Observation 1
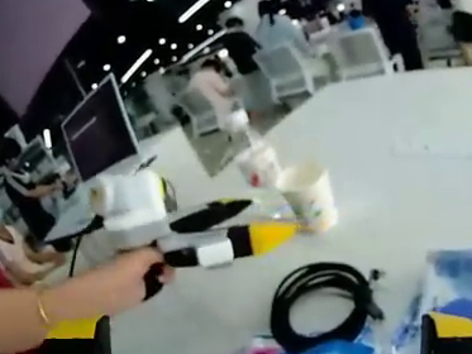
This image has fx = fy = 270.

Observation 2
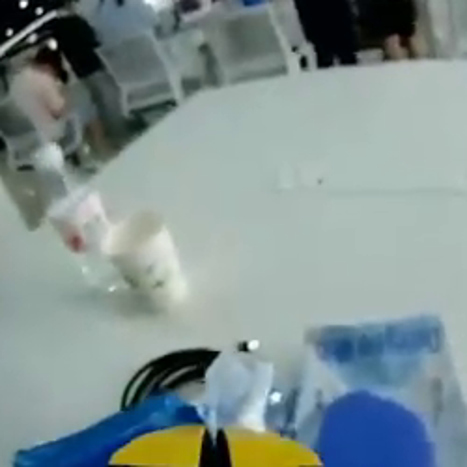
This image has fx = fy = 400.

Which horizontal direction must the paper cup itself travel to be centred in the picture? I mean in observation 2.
right
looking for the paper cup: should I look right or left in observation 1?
right
